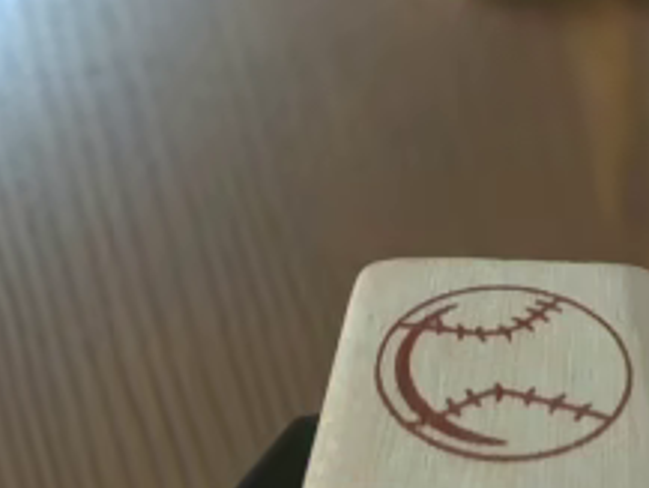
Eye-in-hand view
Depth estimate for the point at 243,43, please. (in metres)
0.187 m
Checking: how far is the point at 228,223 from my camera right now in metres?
0.195 m
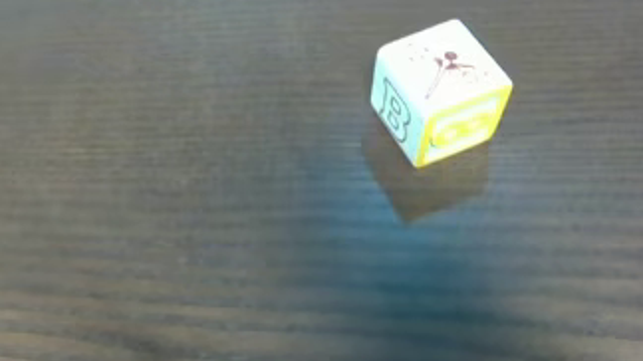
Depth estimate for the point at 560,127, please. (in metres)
0.236 m
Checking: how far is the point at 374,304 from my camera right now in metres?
0.198 m
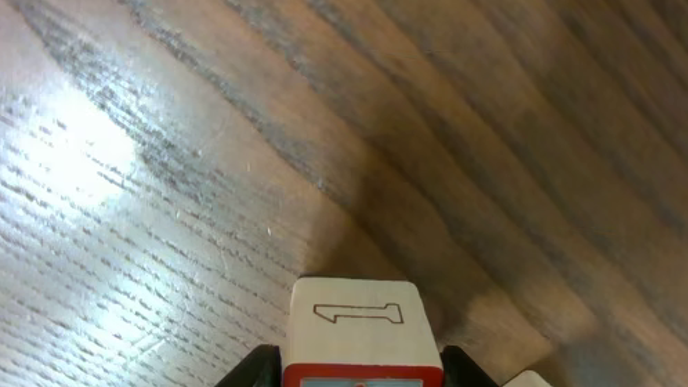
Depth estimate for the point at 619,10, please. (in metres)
0.089 m
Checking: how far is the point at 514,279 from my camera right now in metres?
0.109 m
